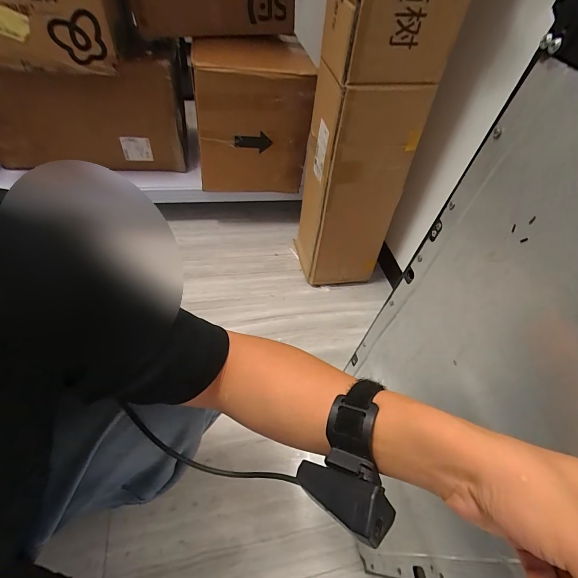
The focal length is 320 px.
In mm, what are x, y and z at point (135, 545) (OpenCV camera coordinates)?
(-275, 460, 573)

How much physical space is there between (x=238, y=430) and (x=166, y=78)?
89.7cm

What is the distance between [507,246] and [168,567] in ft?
2.359

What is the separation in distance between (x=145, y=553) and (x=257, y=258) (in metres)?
0.738

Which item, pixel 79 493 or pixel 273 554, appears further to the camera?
pixel 273 554

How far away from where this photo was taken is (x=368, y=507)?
0.675 feet

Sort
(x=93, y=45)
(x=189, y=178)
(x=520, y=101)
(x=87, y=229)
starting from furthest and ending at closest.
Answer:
(x=189, y=178) > (x=93, y=45) > (x=87, y=229) > (x=520, y=101)

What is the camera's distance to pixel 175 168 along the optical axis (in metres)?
1.010

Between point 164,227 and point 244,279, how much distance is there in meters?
0.317

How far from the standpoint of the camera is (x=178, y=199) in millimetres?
1028

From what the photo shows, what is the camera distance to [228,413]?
0.304 metres

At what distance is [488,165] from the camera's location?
0.873 ft

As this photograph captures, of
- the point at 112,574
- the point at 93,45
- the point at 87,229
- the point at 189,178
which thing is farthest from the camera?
the point at 189,178

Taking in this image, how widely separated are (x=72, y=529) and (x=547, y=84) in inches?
34.75

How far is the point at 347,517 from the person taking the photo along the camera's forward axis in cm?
21.0

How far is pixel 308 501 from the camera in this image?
632 millimetres

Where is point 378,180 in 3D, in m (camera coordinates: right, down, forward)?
(0.201, -0.245, 0.722)

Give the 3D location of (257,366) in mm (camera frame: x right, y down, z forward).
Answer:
(-28, 69, 287)

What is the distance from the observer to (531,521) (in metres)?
0.161

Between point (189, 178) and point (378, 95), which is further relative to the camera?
point (189, 178)

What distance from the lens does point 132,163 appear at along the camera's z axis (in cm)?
97.6

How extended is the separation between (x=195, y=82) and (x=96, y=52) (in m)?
0.211

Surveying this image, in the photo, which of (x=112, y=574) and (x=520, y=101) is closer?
(x=520, y=101)
